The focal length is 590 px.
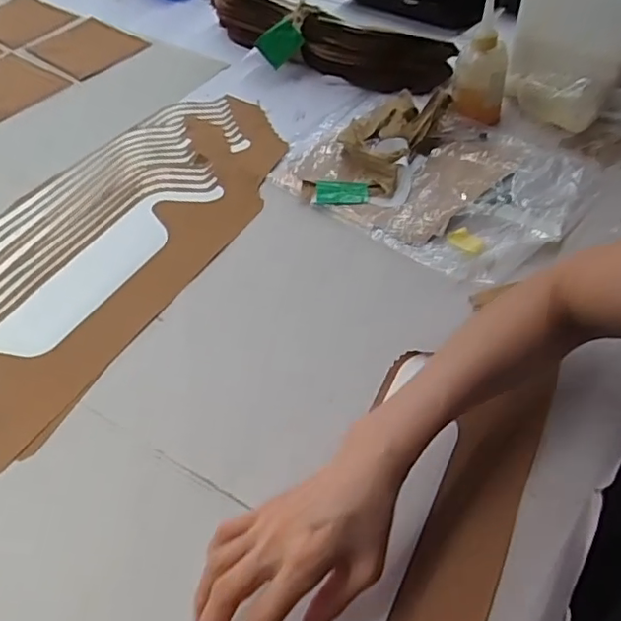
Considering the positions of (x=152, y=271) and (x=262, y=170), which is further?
(x=262, y=170)

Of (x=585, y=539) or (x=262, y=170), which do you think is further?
(x=262, y=170)

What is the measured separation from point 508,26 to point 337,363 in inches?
32.60

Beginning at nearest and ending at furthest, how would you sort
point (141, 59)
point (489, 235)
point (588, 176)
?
1. point (489, 235)
2. point (588, 176)
3. point (141, 59)

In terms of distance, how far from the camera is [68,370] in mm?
565

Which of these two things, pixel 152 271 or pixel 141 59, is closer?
pixel 152 271

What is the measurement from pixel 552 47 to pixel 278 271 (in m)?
0.50

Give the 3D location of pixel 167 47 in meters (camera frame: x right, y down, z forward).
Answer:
(-0.237, -0.435, 0.970)

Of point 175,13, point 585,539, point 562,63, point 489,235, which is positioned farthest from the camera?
point 175,13

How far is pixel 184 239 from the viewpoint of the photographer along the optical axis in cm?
68.0

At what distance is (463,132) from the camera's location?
0.77 metres

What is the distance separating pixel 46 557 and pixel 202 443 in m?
0.15

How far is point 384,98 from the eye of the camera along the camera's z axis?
829 millimetres

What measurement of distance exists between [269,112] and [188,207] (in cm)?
22.3

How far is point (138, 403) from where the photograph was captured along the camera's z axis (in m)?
0.54

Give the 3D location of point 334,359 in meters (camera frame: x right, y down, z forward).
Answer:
(0.023, 0.047, 0.562)

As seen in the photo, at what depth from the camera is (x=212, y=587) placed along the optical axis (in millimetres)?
364

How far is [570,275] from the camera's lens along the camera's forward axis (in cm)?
44.4

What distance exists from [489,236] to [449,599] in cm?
37.5

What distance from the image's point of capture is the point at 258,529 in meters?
0.37

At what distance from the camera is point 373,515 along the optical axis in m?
0.37

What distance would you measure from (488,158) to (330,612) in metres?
0.57

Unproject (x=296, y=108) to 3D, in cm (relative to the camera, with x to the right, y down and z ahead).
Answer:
(-2.0, -28.7, 83.6)
